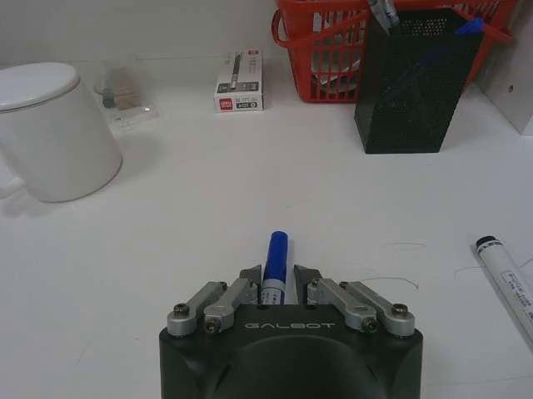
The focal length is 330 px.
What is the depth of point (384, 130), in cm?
30.0
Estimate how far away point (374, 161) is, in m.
0.312
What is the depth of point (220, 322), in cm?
11.9
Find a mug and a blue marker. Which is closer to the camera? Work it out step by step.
Mug: pixel (52, 132), depth ~ 25.5 cm
Blue marker: pixel (275, 258), depth ~ 21.9 cm
Depths: 21.9 < 25.5
Answer: blue marker
